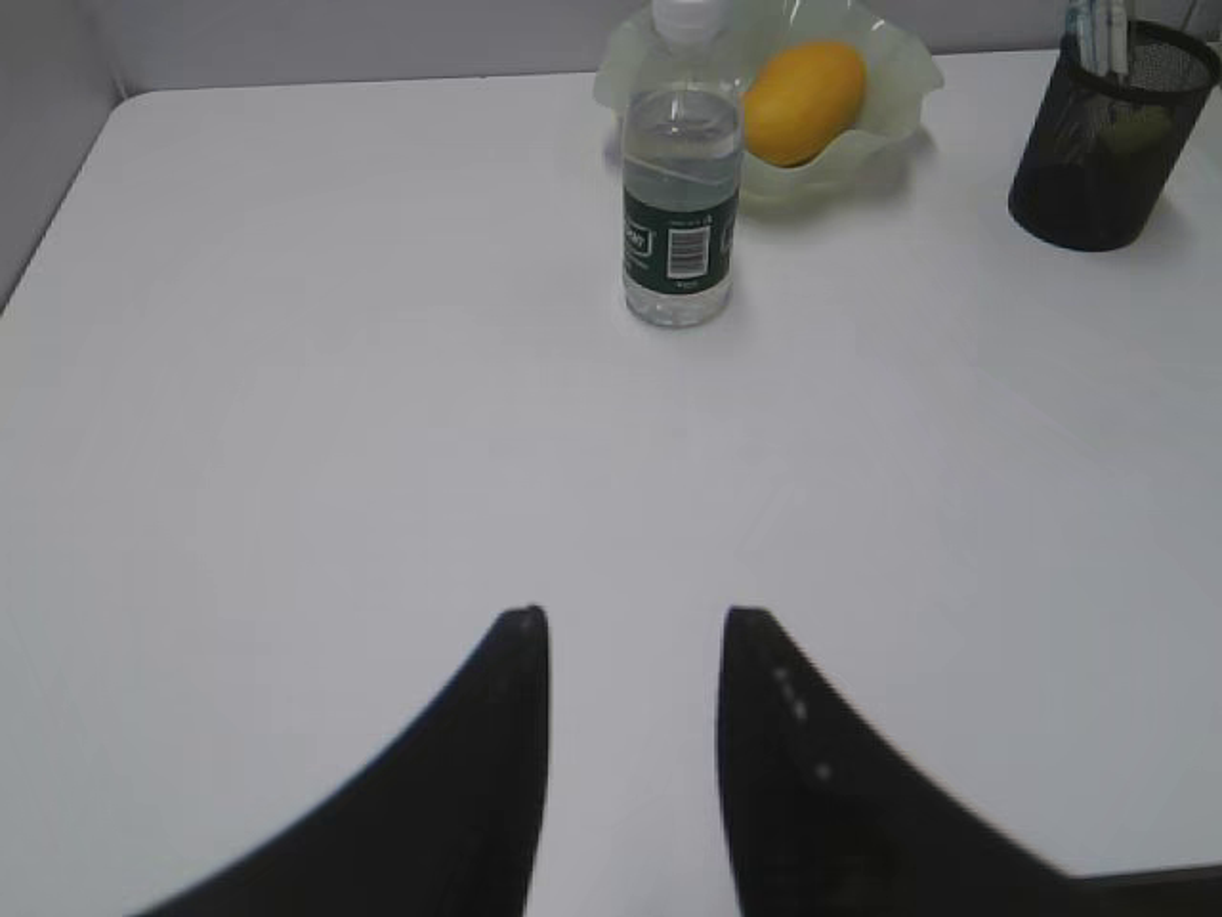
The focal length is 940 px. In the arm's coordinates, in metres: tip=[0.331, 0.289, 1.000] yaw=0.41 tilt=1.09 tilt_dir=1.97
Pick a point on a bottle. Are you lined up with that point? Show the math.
Bottle: at (684, 109)
Spot straight below the gripper: below the image
Error right in the image ≈ 0.029 m
Error up in the image ≈ 0.329 m
Image right, in the arm's axes = (cos(yaw), sin(yaw)) = (cos(0.41), sin(0.41)) = (0.917, 0.399)
Image up, in the arm's axes = (-sin(yaw), cos(yaw)) = (-0.399, 0.917)
Move = error right · image right + error up · image up = 0.029 · (0.917, 0.399) + 0.329 · (-0.399, 0.917) = (-0.105, 0.313) m
Goal = tip + move = (0.331, 0.289) + (-0.105, 0.313) = (0.226, 0.602) m
Length of the move = √((-0.105)² + 0.313²) = 0.330 m
Lined up (within 0.02 m)? 0.330 ≥ 0.02, so no
